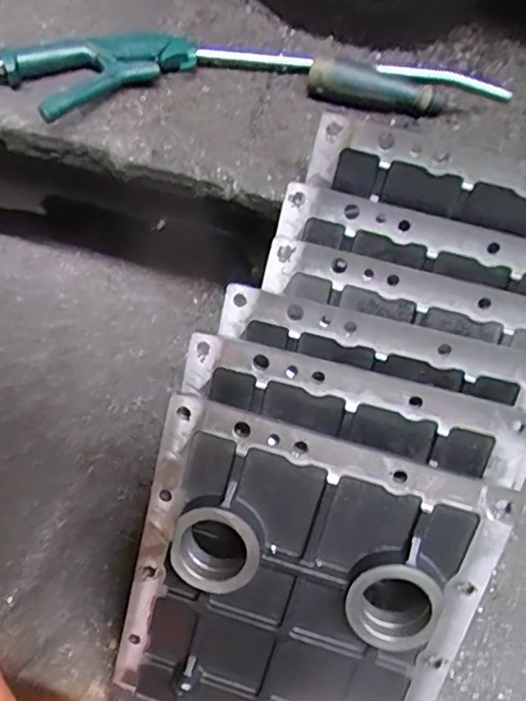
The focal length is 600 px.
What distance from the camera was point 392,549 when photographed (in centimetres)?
34.6

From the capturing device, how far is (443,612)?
1.137ft

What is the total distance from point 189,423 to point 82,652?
22.3cm

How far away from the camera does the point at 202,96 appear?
1.701ft

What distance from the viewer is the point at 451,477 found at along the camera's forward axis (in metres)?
0.35

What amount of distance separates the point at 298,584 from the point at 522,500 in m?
0.21

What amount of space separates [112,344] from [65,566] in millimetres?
218

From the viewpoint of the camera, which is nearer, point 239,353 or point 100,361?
point 239,353

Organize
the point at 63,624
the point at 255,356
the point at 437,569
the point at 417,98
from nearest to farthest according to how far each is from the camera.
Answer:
1. the point at 437,569
2. the point at 255,356
3. the point at 63,624
4. the point at 417,98

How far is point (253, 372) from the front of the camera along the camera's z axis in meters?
0.38

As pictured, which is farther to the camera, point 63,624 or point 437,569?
point 63,624

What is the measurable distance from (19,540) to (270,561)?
23.5cm

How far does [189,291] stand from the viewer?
61.7 cm

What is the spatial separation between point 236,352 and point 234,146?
0.20 meters

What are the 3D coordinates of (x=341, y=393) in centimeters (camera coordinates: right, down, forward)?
(4.8, 2.7, 37.0)

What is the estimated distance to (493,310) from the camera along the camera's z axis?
381 mm

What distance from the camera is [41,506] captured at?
48.8cm

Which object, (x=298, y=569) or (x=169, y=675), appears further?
(x=169, y=675)

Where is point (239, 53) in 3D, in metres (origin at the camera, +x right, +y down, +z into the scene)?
(-0.020, -0.240, 0.531)

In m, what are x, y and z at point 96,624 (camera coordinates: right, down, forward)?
(-0.131, 0.215, 0.448)

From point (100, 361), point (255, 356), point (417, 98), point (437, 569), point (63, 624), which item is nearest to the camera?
point (437, 569)

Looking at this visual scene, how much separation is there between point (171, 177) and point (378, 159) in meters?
0.16

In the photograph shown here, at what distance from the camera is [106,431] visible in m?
0.53
